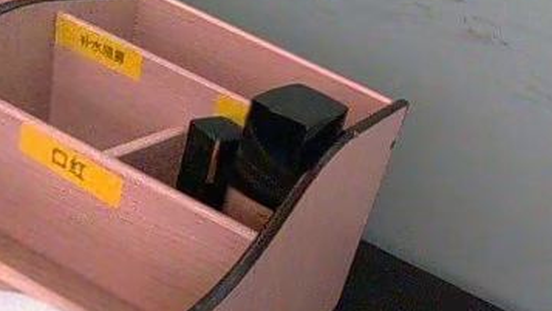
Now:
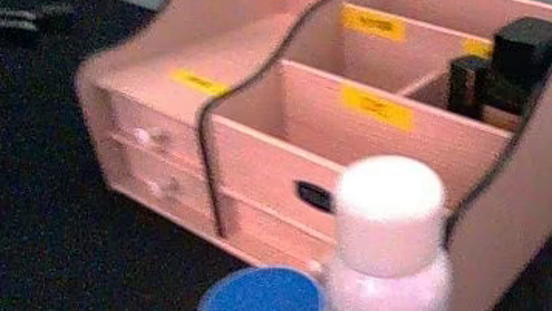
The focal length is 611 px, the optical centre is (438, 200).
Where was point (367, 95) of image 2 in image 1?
[59, 145]
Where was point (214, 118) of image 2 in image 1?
out of view
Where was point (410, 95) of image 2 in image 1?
[126, 156]
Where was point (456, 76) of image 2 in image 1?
[194, 143]
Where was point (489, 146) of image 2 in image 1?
[223, 246]
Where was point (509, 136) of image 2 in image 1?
[252, 238]
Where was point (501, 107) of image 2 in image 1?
[251, 195]
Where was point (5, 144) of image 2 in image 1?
out of view
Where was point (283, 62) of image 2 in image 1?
out of view
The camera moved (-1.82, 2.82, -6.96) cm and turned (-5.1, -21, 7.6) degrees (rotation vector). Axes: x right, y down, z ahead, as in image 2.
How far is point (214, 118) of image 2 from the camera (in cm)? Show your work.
Match in image 1: out of view, so can't triangulate
Depth by eye ≈ 33.7 cm
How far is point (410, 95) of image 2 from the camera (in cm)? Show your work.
Match in image 1: (126, 156)
Lens distortion: small
With the camera's turn undone = (126, 156) rotated by (5.1, 21, -7.6) degrees = (365, 132)
Parallax in x = 365 - 410 = -45 px
Pixels from centre = 365 - 438 = -73 px
Depth = (focal length · move right - pixels from centre · move ahead) / parallax = (611 · (-1.82) - (-73) · (-6.96)) / (-45) = (-1112.02 - 508.08) / (-45) = -1620.1 / (-45) = 36.0 cm
